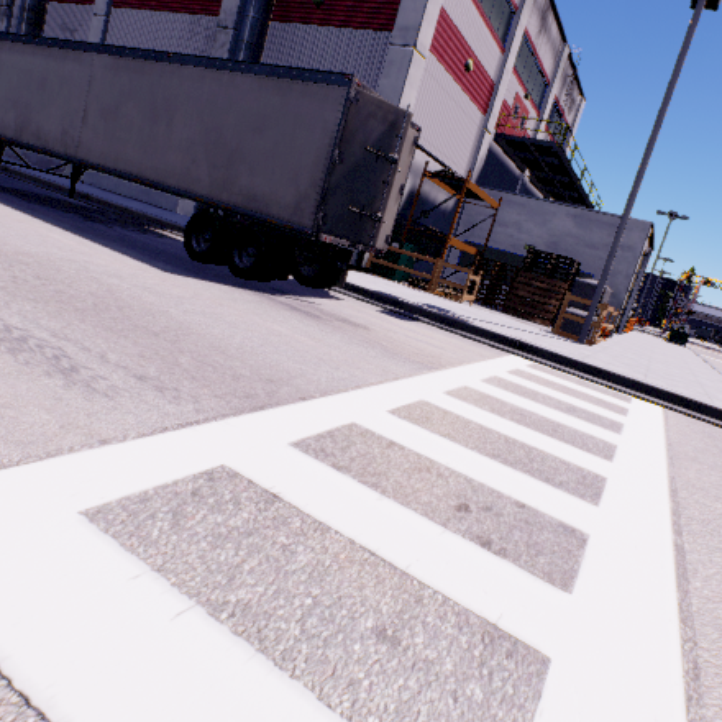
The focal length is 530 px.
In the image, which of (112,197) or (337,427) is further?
(112,197)

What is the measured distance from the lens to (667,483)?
16.2ft

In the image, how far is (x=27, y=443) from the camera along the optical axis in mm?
2716

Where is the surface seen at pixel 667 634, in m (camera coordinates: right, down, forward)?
(1.50, 1.33, 2.56)

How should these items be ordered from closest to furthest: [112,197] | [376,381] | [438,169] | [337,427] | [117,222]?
[337,427]
[376,381]
[117,222]
[112,197]
[438,169]

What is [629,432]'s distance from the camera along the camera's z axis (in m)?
6.60

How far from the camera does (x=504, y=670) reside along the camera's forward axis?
205cm

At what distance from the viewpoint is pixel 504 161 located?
89.1ft

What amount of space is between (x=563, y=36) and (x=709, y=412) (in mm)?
27032

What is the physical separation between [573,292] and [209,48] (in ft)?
56.4

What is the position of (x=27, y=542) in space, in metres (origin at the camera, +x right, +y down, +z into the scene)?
(-1.24, 0.67, 2.07)

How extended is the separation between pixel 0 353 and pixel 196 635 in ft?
9.24

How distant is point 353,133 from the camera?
9093mm

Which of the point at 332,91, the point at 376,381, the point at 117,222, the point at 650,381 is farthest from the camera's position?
the point at 117,222

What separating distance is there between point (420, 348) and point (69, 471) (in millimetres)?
6245

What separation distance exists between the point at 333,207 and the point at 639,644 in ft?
27.1

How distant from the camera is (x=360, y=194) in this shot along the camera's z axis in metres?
9.53

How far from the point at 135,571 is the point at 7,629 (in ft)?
1.41

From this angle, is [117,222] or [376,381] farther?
[117,222]

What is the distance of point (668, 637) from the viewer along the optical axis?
253 cm

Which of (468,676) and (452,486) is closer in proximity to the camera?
(468,676)

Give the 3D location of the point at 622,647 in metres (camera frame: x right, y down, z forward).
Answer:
(1.18, 1.28, 2.37)

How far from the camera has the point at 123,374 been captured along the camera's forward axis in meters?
3.92
